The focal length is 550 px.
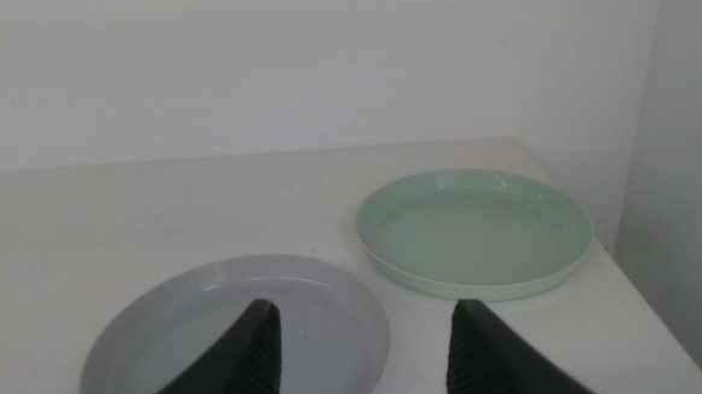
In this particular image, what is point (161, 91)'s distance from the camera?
1.959 ft

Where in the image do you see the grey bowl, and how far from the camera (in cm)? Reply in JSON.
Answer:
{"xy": [193, 334], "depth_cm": 36.5}

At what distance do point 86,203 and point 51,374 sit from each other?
9.84 inches

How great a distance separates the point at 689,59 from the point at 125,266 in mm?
560

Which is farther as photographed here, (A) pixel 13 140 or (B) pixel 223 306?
(A) pixel 13 140

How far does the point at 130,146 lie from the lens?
62.7 cm

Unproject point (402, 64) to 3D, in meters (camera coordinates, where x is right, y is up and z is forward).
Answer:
(0.056, 0.145, 0.600)

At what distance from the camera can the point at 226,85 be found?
59.6cm

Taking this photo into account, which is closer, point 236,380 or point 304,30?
point 236,380

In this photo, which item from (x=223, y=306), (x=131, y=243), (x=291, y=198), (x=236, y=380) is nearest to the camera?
(x=236, y=380)

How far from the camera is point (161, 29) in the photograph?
1.857 ft

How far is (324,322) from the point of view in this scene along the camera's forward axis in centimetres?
36.8

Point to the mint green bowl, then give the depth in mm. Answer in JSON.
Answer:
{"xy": [472, 231], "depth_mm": 468}

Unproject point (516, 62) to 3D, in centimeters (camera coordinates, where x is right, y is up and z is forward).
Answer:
(18.0, 14.7, 60.5)

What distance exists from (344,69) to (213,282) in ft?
0.961

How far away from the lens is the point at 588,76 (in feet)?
2.026

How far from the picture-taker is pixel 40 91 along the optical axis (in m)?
0.593

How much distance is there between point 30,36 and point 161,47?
5.37 inches

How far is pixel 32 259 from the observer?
459 mm
